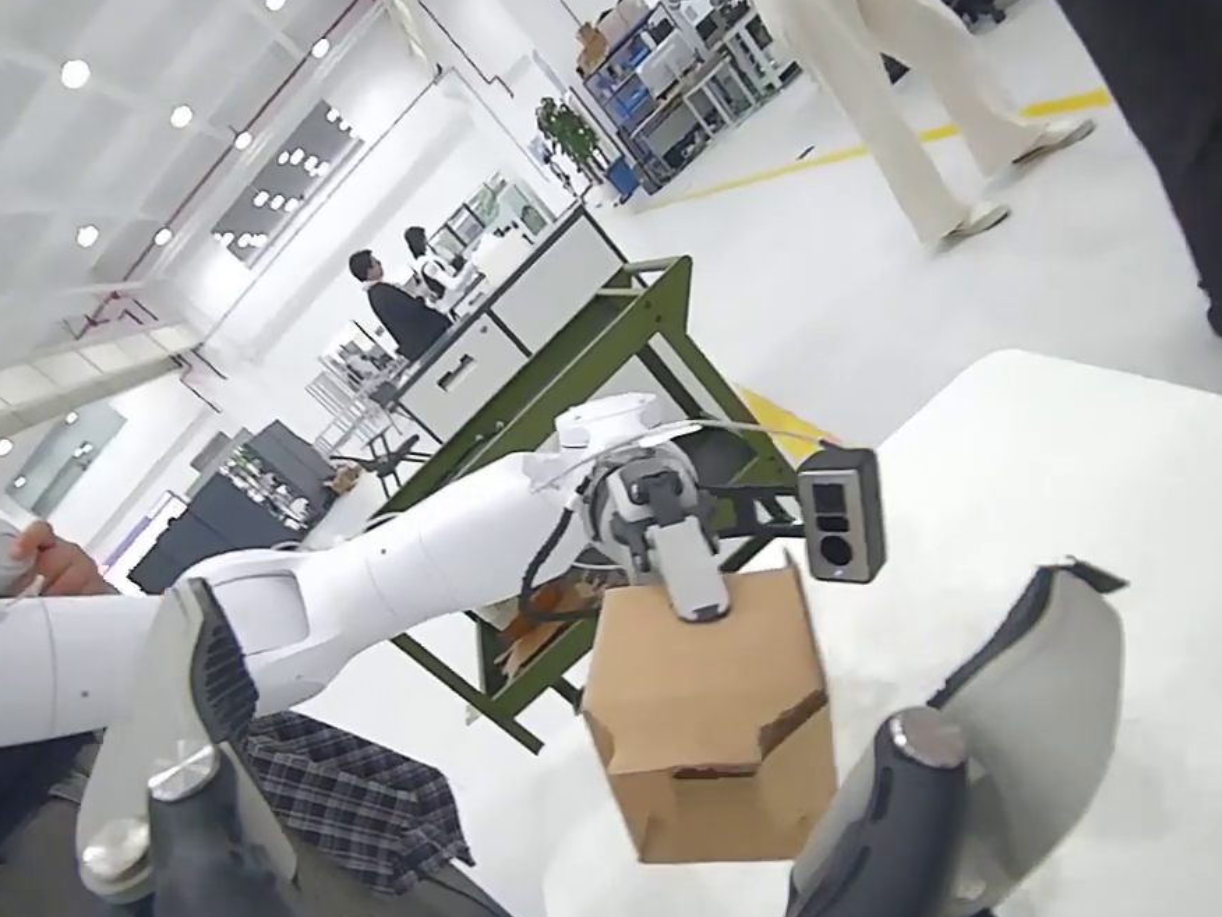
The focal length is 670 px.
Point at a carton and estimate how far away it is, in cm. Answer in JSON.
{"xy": [719, 709], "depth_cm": 22.3}
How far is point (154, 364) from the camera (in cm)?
538.1
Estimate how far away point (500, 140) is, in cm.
553.1
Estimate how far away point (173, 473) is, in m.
5.302
